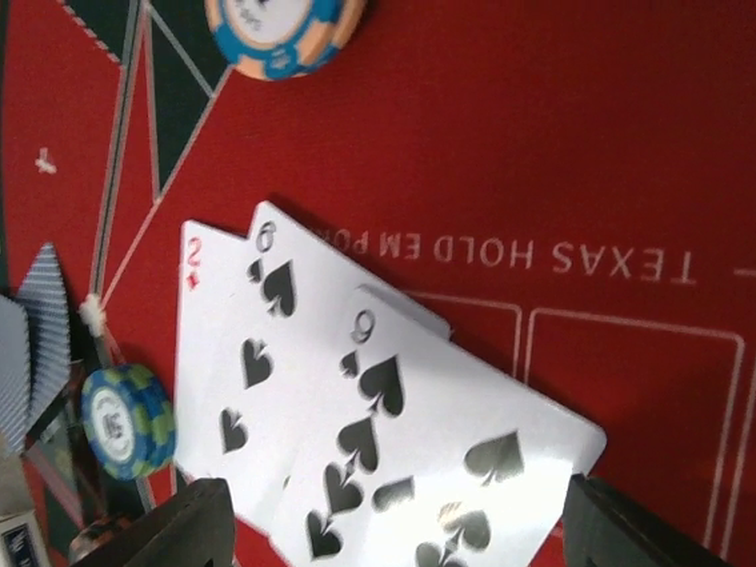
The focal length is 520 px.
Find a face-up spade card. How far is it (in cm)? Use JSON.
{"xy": [435, 466], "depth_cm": 11.6}
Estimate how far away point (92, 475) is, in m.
0.213
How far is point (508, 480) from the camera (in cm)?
10.7
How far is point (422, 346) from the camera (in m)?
0.113
